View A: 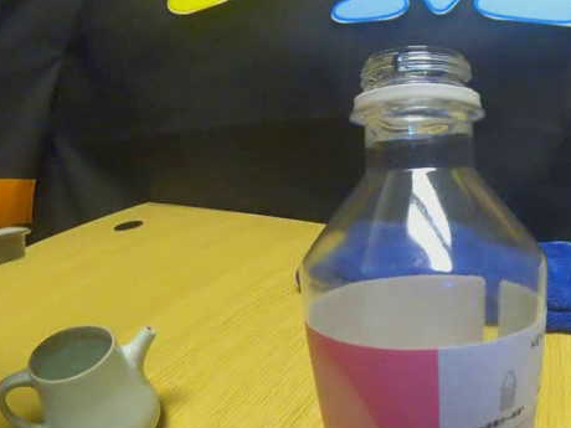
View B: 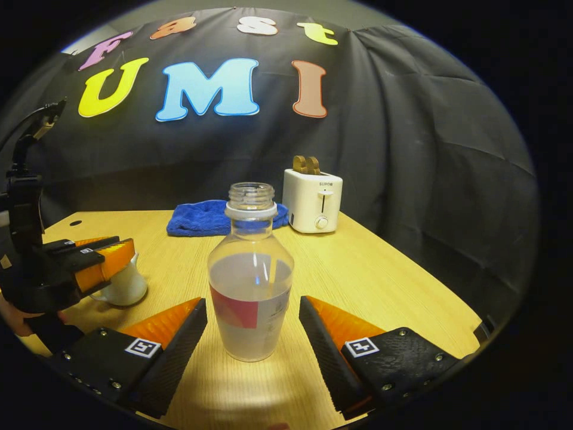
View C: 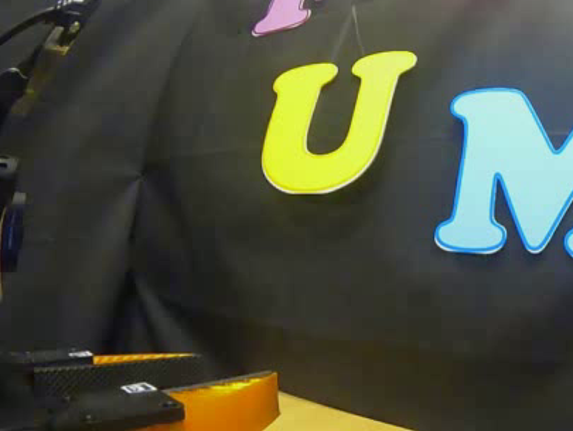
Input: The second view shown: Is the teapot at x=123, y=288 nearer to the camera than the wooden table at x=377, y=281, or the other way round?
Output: the teapot
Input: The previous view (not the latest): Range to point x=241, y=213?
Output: 101 mm
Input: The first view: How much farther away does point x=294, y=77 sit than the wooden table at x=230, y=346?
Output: 262 mm
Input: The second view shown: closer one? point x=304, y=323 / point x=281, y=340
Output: point x=304, y=323
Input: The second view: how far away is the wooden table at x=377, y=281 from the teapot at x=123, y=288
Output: 405 mm
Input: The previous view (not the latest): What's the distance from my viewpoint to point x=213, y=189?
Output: 563 mm
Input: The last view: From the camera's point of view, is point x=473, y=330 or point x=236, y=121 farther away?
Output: point x=236, y=121
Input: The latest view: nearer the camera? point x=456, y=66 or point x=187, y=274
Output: point x=456, y=66
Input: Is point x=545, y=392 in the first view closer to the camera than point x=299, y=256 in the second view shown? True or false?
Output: true
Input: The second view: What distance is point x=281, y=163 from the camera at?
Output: 598 mm
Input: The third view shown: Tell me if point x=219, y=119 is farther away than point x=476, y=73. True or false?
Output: true
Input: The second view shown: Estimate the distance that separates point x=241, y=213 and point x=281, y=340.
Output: 189 mm
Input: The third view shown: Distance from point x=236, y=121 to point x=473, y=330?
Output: 741 mm
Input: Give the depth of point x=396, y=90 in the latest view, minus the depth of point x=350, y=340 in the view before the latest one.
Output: 681 mm
